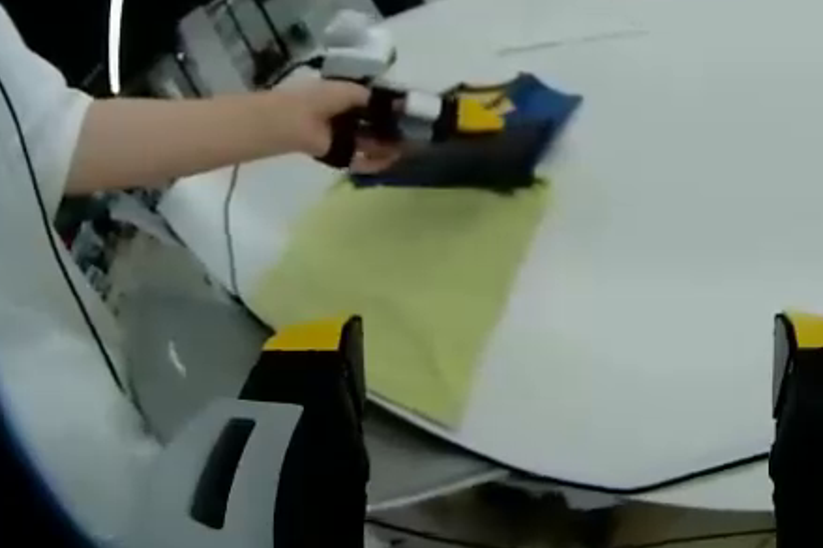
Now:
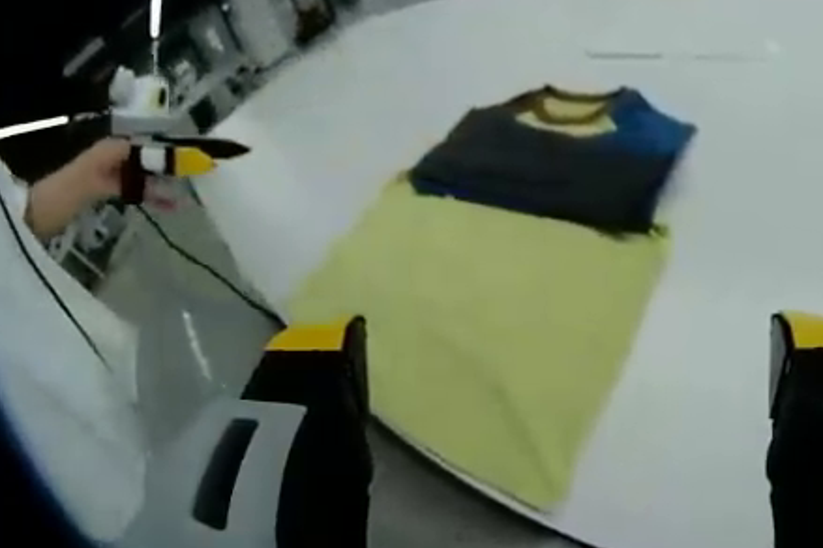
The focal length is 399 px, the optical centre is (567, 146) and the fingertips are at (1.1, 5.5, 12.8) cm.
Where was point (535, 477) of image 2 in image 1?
[440, 396]
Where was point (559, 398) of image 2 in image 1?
[458, 328]
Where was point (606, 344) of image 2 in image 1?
[494, 281]
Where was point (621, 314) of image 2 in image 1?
[507, 254]
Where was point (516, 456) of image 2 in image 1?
[425, 380]
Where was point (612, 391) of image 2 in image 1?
[500, 318]
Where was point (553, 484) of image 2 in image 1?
[454, 398]
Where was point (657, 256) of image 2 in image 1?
[539, 204]
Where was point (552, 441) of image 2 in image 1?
[452, 365]
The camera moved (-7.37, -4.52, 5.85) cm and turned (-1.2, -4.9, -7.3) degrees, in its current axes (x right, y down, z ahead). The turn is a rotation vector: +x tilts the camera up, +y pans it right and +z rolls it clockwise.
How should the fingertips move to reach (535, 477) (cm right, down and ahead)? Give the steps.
In image 1: (440, 396)
Lens distortion: too large to triangulate
Estimated depth ~ 18.7 cm
Right of the camera ~ -2.0 cm
Down from the camera ~ 20.9 cm
From the fingertips = (right, down, depth) - fingertips = (-2.0, 20.9, 18.7) - (1.1, 5.5, 12.8) = (-3.1, 15.4, 5.9) cm
Is that point where the fingertips would close? no
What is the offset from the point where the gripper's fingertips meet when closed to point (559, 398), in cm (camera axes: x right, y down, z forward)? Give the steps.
In image 1: (458, 328)
Lens distortion: too large to triangulate
Estimated depth ~ 23.2 cm
Right of the camera ~ -0.5 cm
Down from the camera ~ 17.1 cm
From the fingertips = (right, down, depth) - fingertips = (-0.5, 17.1, 23.2) - (1.1, 5.5, 12.8) = (-1.6, 11.6, 10.4) cm
Is that point where the fingertips would close? no
